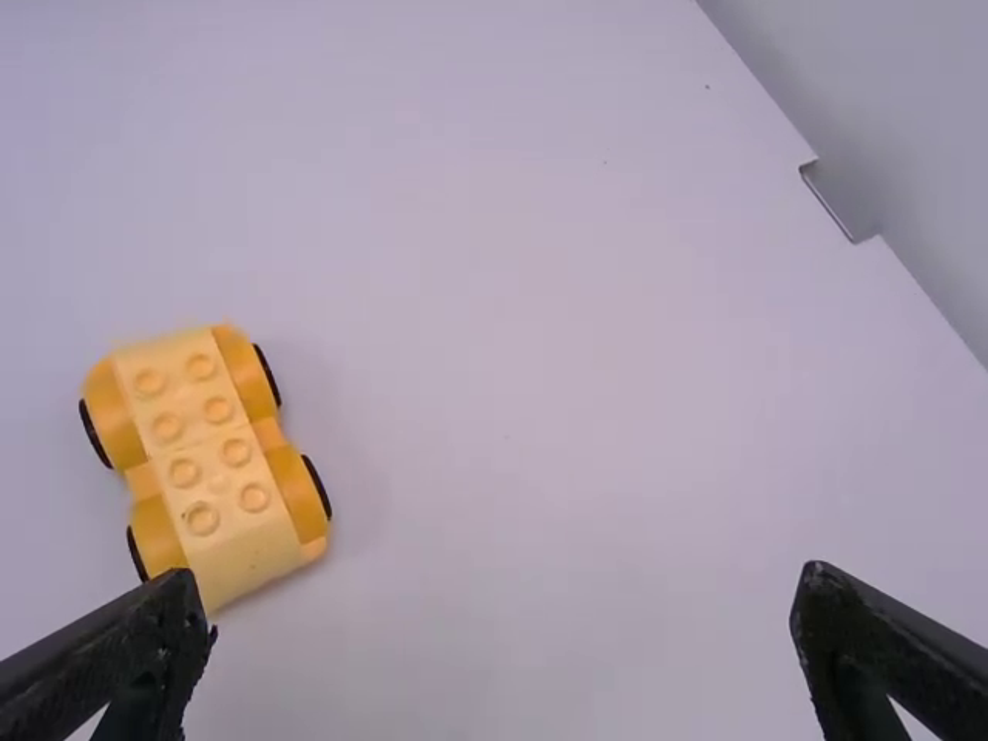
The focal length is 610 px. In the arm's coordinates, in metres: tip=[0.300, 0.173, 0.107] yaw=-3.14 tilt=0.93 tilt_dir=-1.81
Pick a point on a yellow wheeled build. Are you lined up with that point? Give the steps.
Yellow wheeled build: pixel (179, 408)
Going straight down, the gripper lands at: (384, 635)
Error right in the image ≈ -0.075 m
Error up in the image ≈ 0.064 m
Image right, in the arm's axes = (cos(yaw), sin(yaw)) = (cos(-3.14), sin(-3.14)) = (-1.000, -0.002)
Image up, in the arm's axes = (-sin(yaw), cos(yaw)) = (0.002, -1.000)
Move = error right × image right + error up × image up = -0.075 × (-1.000, -0.002) + 0.064 × (0.002, -1.000) = (0.075, -0.064) m
Target = tip + move = (0.300, 0.173) + (0.075, -0.064) = (0.375, 0.109) m
Distance to move = √(0.075² + (-0.064)²) = 0.099 m
Lined up (within 0.02 m)? 0.099 ≥ 0.02, so no
